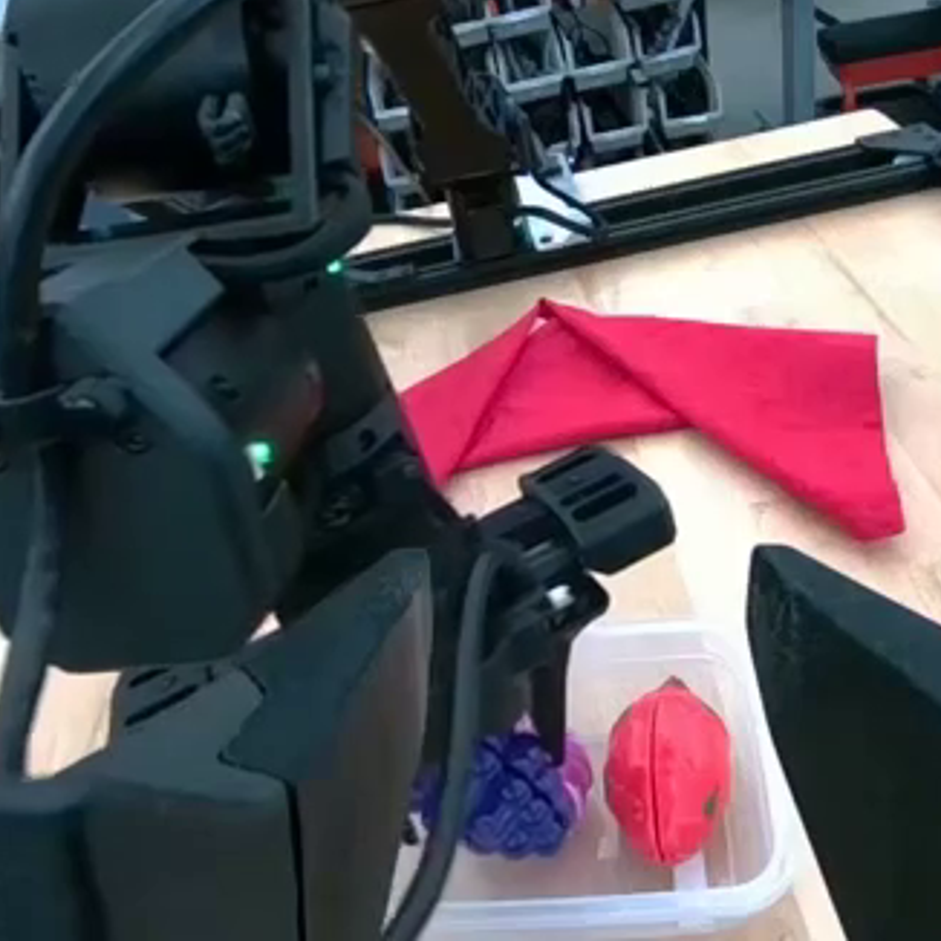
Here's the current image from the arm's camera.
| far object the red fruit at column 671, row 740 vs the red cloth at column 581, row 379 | The red cloth |
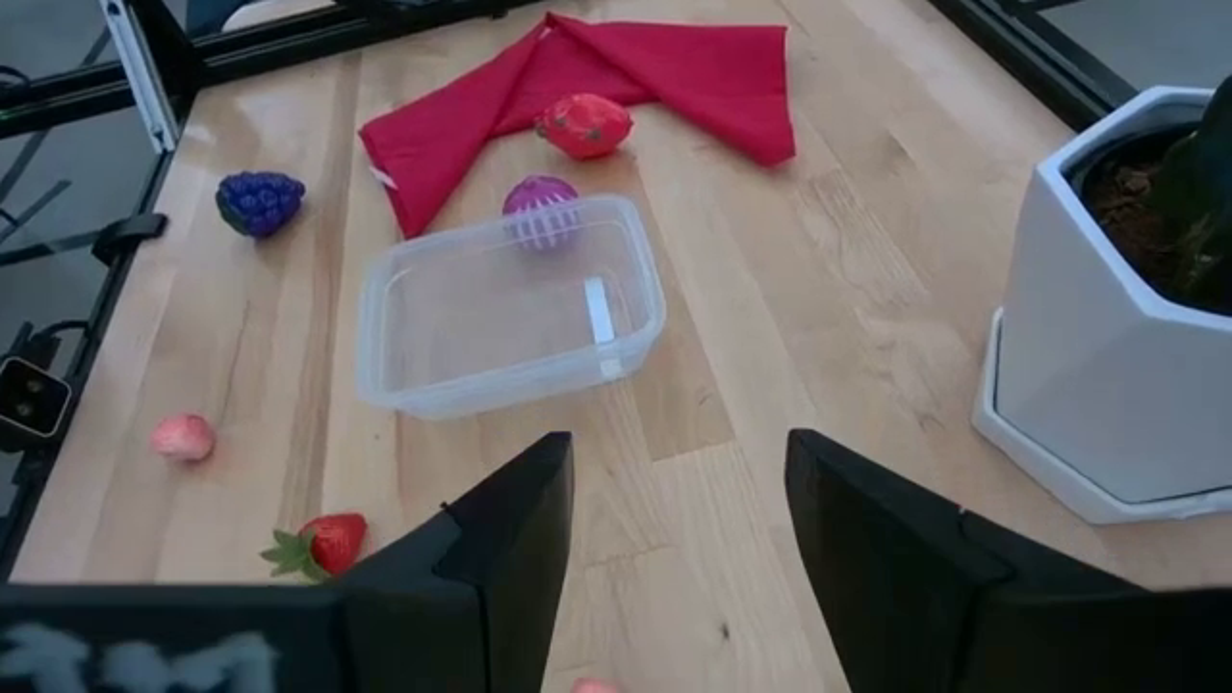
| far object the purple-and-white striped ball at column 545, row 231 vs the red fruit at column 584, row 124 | The red fruit |
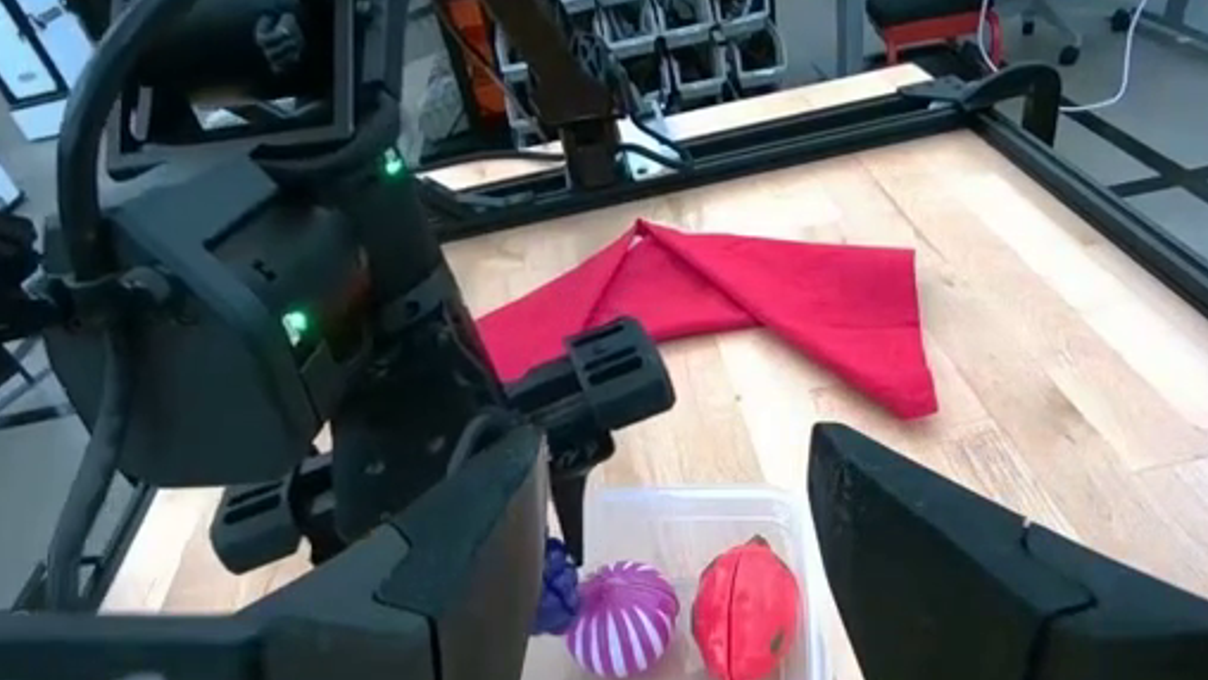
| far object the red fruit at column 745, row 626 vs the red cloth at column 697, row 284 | The red cloth |
